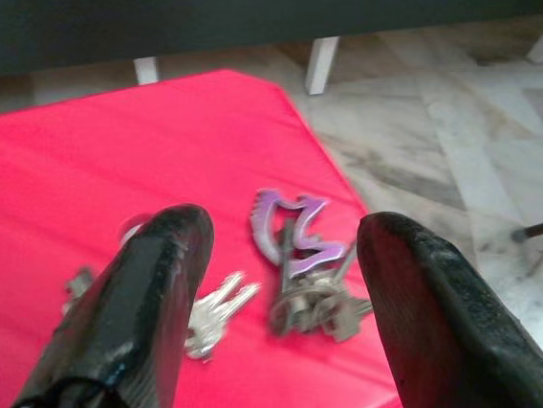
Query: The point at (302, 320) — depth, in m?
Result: 0.183
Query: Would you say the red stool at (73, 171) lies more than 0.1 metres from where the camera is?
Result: Yep
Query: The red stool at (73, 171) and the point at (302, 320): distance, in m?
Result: 0.168
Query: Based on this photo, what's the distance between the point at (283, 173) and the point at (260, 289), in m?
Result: 0.082
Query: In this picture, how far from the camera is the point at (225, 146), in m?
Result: 0.262
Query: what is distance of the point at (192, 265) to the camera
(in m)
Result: 0.080
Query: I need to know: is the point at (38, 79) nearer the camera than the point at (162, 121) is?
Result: Nope
